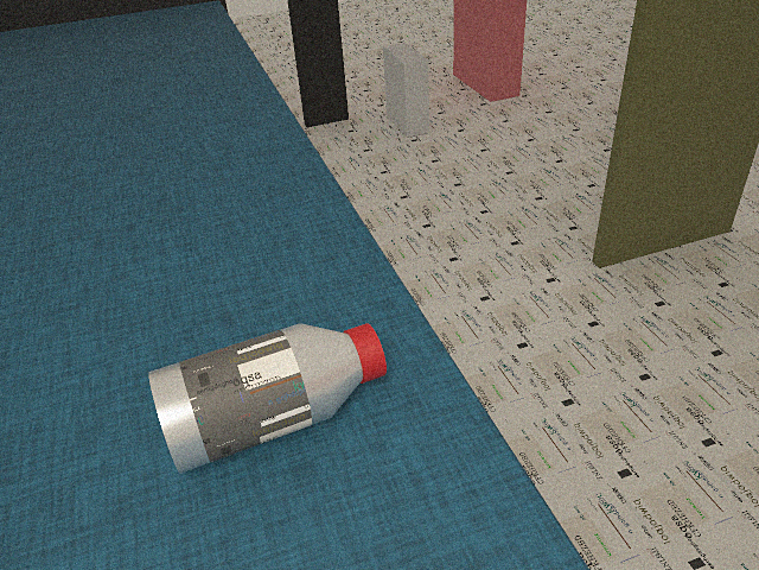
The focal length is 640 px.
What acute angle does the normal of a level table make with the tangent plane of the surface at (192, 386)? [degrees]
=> 71°
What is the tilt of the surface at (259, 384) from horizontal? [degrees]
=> 40°
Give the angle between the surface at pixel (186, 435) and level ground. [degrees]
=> 65°
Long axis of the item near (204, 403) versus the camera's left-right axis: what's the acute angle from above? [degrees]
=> 24°
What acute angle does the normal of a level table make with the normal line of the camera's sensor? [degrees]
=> 53°
